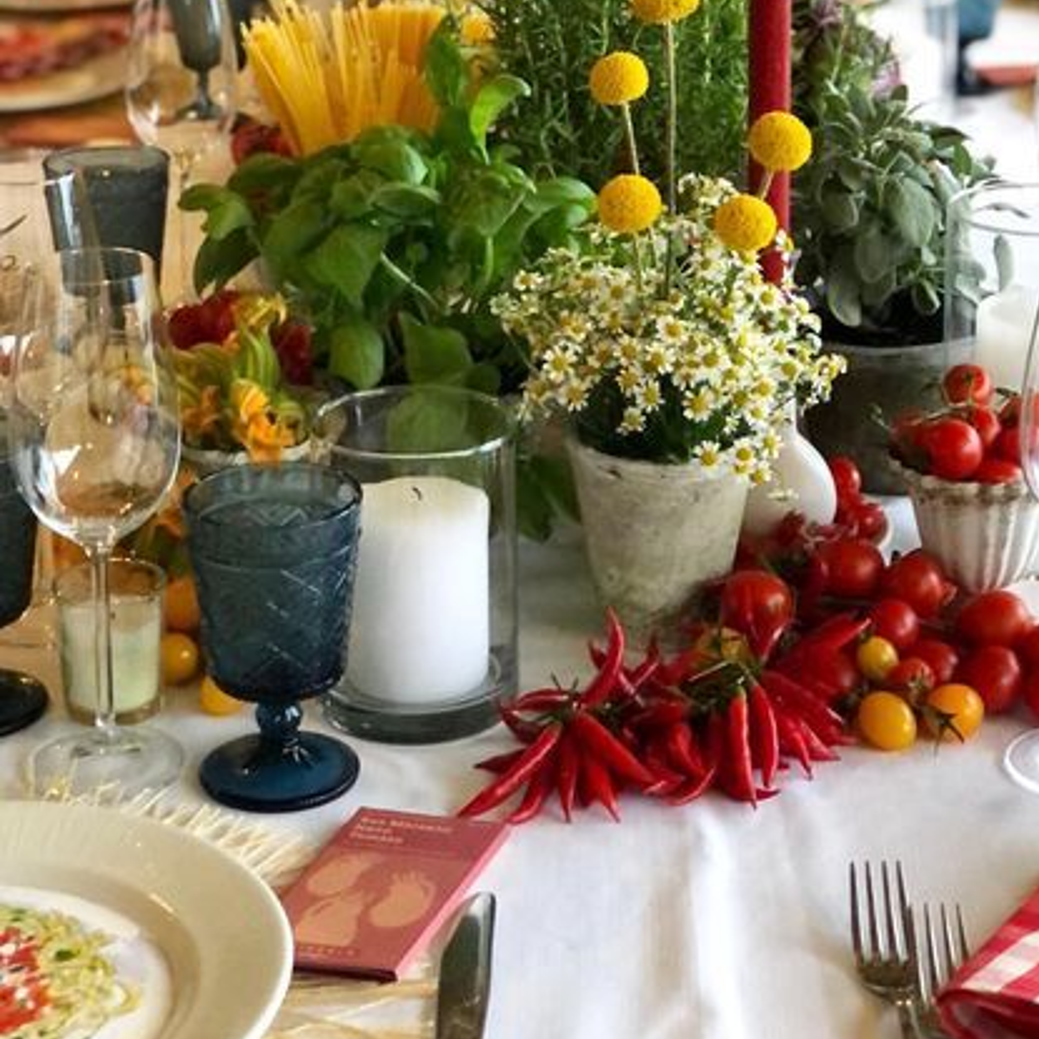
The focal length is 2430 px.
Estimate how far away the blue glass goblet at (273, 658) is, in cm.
128.3
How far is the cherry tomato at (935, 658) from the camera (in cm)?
139.1
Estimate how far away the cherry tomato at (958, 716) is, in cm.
136.2
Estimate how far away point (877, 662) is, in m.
1.372
